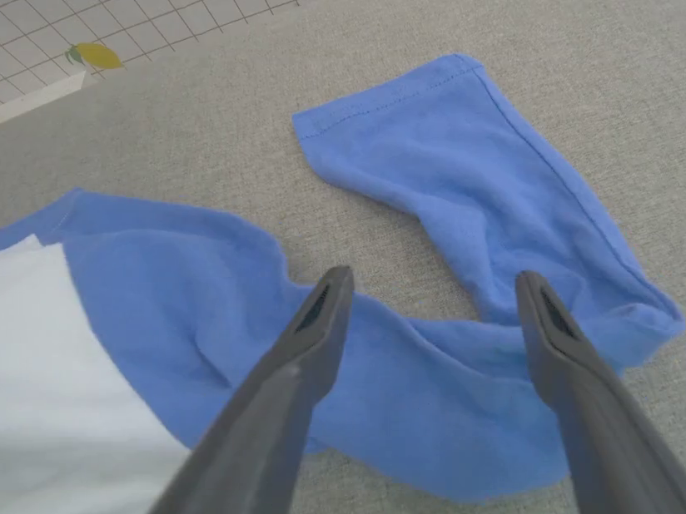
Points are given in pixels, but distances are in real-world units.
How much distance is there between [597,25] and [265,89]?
19.8cm

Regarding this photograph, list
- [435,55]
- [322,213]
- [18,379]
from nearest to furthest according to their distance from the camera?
[18,379]
[322,213]
[435,55]

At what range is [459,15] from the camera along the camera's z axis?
241 mm

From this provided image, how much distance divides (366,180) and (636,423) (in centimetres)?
14.5

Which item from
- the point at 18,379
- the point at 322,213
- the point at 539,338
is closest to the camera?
the point at 539,338

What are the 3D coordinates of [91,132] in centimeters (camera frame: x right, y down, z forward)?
(-16.0, -8.1, 29.1)

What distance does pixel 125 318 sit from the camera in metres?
0.172

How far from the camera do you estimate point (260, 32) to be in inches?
11.97

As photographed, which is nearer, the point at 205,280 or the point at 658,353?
the point at 658,353

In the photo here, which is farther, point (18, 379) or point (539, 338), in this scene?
point (18, 379)

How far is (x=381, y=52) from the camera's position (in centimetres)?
24.2

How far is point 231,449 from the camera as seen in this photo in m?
0.066

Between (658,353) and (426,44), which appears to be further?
(426,44)

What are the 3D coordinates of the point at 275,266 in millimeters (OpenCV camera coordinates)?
(-27, 4, 178)

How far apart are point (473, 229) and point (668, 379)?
8.7cm

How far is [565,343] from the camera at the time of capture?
0.076 metres

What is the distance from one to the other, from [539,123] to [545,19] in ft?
0.282

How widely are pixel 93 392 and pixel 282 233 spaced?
9.0cm

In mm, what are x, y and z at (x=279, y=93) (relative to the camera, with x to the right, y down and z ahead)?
(-36, -96, 249)

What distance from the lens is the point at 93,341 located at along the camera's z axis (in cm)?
16.7

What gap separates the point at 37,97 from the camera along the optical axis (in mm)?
830

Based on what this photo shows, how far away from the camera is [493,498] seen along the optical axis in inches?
4.96

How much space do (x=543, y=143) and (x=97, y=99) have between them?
0.998 ft
